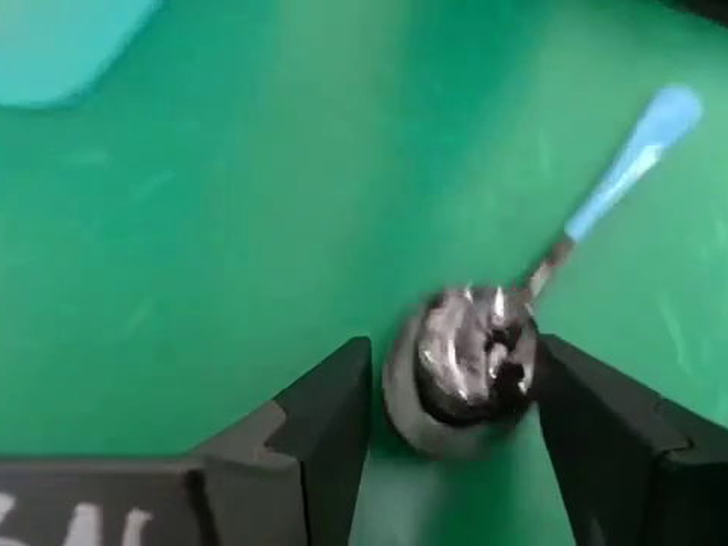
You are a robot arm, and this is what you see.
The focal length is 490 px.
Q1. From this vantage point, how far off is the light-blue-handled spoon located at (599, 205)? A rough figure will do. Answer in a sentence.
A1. I'd estimate 145 millimetres.

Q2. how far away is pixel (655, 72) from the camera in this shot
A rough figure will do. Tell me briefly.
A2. Roughly 180 millimetres from the viewpoint.

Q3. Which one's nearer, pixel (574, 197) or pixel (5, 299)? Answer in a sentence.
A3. Pixel (5, 299) is closer to the camera.

